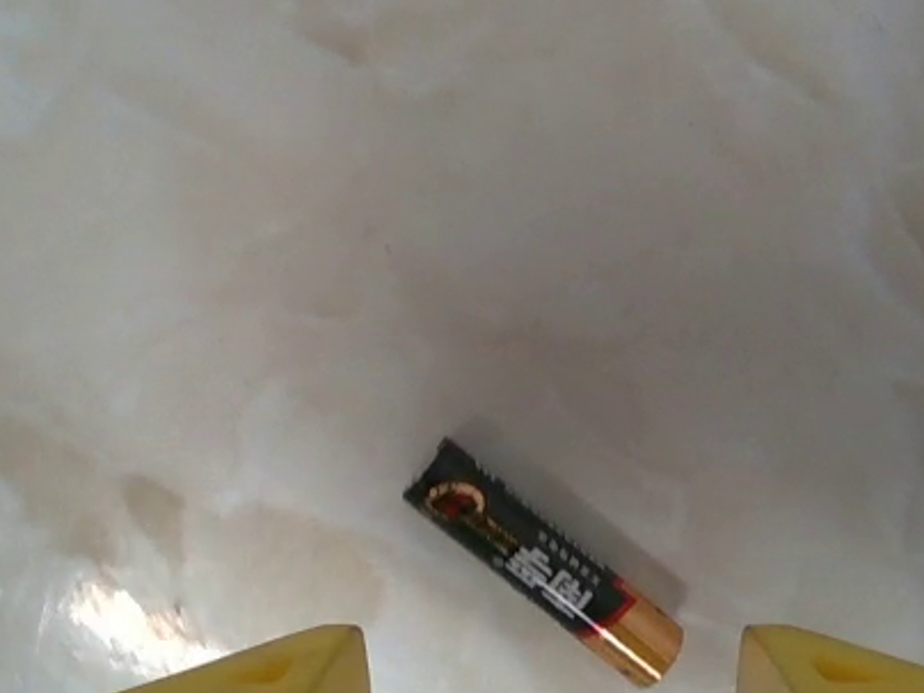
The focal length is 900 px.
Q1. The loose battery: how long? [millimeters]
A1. 43 mm

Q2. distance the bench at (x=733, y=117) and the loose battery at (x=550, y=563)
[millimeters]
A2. 65 mm

